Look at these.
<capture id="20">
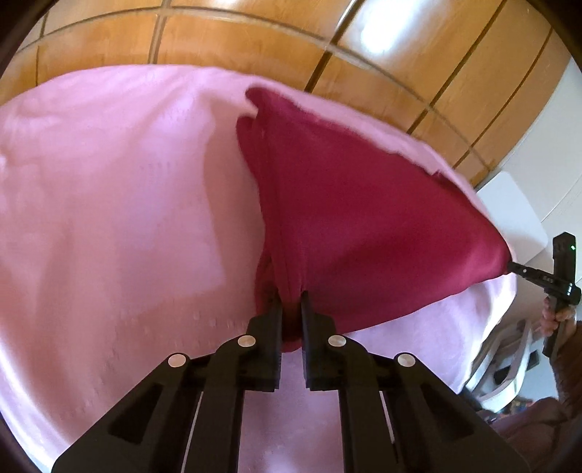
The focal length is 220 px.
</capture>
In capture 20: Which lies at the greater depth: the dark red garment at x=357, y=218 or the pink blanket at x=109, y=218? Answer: dark red garment
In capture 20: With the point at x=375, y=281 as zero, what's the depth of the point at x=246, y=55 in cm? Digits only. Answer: 20.2
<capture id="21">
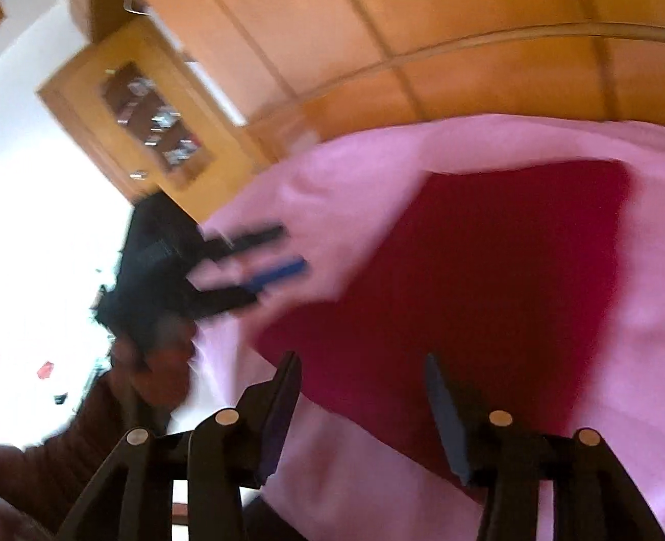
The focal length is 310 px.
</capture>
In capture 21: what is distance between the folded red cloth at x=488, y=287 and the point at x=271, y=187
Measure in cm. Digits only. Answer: 64.9
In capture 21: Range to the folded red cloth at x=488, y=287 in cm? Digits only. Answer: 26.1
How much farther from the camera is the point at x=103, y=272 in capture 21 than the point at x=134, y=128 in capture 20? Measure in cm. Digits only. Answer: 178.5
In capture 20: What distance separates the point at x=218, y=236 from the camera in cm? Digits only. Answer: 14.3
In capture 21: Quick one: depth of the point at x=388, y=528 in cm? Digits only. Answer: 18.0
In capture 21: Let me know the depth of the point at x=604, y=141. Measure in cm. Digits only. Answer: 25.8
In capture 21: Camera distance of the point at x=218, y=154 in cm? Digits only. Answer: 213.1
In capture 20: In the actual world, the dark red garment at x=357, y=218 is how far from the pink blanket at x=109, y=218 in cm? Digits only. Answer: 18.3
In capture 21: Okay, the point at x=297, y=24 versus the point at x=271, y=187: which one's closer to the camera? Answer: point at x=297, y=24
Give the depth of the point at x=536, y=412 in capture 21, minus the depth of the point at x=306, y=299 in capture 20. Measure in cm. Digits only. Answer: 6.0
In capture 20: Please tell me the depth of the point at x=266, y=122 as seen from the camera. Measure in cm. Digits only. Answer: 18.5
